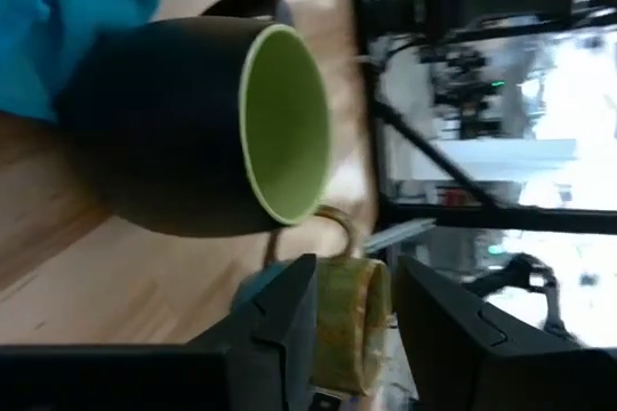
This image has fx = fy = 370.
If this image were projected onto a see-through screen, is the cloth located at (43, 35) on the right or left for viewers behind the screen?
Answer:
right
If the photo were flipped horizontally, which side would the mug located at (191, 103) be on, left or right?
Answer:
right
